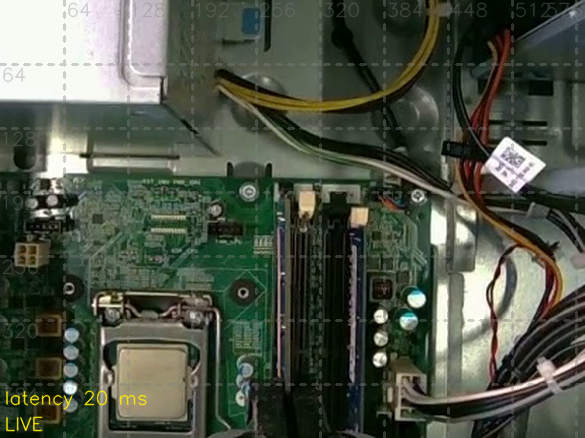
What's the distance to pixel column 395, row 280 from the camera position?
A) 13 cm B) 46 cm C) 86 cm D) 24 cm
D

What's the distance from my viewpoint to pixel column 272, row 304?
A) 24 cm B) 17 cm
A

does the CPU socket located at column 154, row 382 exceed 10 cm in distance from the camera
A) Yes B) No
A

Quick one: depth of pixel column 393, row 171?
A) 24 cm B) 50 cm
A

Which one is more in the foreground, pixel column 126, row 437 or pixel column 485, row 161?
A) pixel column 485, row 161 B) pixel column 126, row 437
A

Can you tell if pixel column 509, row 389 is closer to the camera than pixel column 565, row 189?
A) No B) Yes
A

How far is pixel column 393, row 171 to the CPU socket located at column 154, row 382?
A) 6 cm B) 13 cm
B

